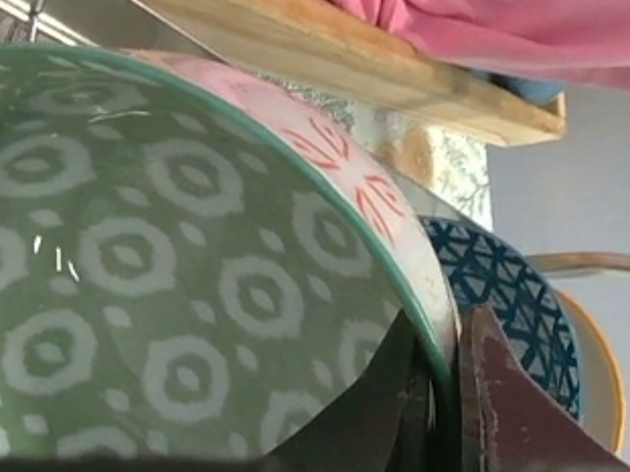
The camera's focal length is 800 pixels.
Prompt: What is the depth value of the spot at pixel (75, 108)? (in mm) Answer in JSON.
Response: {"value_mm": 153}

Prompt: What is the depth value of the spot at pixel (529, 302)? (in mm) Answer in JSON.
Response: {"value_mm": 264}

Prompt: What is the depth value of the spot at pixel (217, 280)? (in mm) Answer in JSON.
Response: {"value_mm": 180}

Prompt: What is the depth value of the spot at pixel (558, 11)? (in mm) Answer in JSON.
Response: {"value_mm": 349}

Prompt: What is the depth value of the spot at pixel (77, 367)? (in mm) Answer in JSON.
Response: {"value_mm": 183}

Prompt: What is the depth value of the spot at pixel (481, 375)? (in mm) Answer in JSON.
Response: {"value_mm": 95}

